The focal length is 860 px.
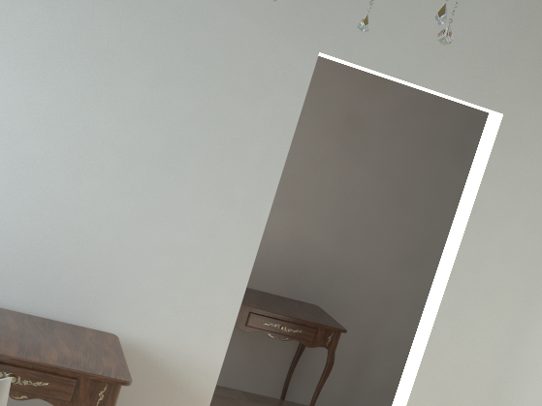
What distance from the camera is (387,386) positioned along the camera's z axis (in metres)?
5.78

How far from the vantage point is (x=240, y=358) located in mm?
5463

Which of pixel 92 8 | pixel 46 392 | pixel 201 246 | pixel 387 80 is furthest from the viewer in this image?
pixel 387 80

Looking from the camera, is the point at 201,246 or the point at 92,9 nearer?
the point at 92,9

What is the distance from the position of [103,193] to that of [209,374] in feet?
3.00

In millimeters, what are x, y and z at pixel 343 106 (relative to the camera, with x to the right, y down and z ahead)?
(450, -603, 5382)

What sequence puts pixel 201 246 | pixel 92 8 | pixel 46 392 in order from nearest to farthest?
pixel 46 392 → pixel 92 8 → pixel 201 246

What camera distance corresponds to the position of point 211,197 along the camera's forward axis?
3.57 meters

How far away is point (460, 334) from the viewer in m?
3.99

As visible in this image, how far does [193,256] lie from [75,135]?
0.70m

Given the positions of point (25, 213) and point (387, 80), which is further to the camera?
point (387, 80)

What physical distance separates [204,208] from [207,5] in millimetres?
827

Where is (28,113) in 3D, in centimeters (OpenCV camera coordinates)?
(-95, -35, 332)

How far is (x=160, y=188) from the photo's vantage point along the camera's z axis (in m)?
3.51

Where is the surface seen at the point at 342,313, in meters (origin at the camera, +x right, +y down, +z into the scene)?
(0.46, 0.72, 5.60)

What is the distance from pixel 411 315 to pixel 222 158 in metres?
2.63

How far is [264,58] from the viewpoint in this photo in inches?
139

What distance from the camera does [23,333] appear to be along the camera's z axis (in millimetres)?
3090

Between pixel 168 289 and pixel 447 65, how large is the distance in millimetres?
1537

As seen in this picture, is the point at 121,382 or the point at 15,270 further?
the point at 15,270

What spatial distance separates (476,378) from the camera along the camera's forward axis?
13.3ft

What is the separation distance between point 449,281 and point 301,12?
1383 millimetres

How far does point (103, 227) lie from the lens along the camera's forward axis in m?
3.47
